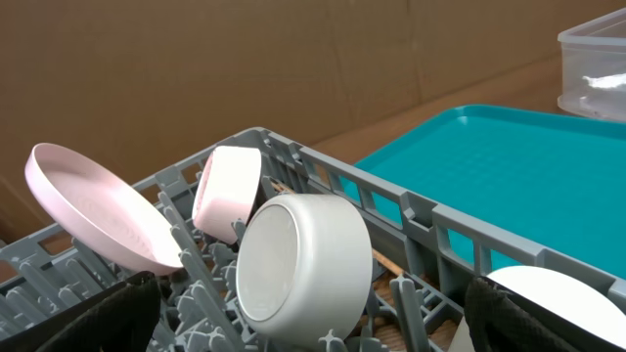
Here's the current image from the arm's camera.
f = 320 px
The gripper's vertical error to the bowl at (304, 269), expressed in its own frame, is 6 cm down.
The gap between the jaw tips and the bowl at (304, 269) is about 10 cm.
